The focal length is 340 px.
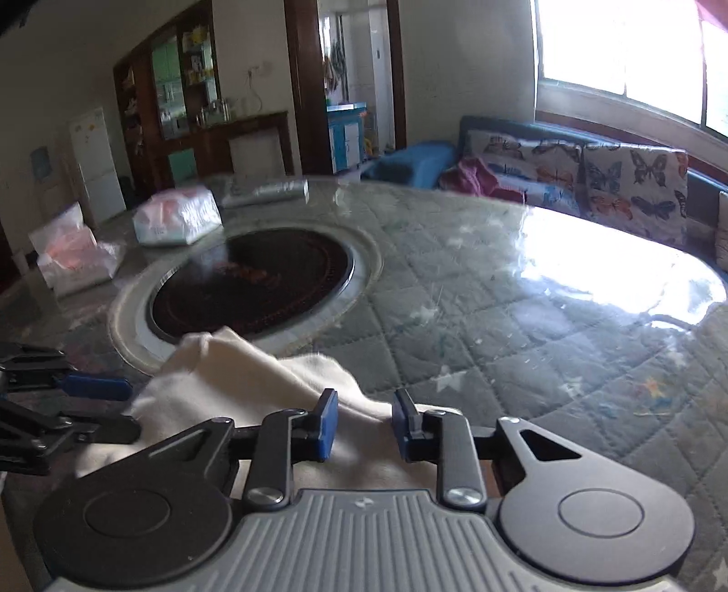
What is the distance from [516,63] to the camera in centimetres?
129.1

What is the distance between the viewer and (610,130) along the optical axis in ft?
4.57

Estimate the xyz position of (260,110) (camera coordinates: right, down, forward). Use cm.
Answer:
(-81.4, -158.8, 217.3)

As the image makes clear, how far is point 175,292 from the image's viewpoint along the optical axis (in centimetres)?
33.1

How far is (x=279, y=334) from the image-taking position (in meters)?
0.26

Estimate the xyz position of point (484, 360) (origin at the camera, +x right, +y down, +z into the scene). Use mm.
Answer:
(81, 31, 220)

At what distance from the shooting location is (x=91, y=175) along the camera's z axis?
8.201 ft

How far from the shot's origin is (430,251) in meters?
0.35

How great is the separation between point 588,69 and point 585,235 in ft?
7.71

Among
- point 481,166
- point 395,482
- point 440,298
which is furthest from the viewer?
point 481,166

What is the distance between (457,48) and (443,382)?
1971 millimetres

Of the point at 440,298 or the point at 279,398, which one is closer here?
the point at 279,398

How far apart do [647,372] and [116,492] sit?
302mm

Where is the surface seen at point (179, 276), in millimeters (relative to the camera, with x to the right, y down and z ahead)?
(-223, -47, 359)

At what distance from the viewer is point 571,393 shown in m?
0.19

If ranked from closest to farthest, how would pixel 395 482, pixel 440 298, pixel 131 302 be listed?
pixel 395 482
pixel 440 298
pixel 131 302

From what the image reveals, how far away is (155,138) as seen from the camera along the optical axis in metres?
3.07

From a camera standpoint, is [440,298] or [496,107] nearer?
[440,298]

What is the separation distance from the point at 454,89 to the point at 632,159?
1035mm

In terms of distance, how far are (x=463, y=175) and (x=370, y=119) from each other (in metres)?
2.98

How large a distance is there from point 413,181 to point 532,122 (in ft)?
3.12

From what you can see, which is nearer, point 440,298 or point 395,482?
point 395,482

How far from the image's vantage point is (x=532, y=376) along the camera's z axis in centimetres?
20.4
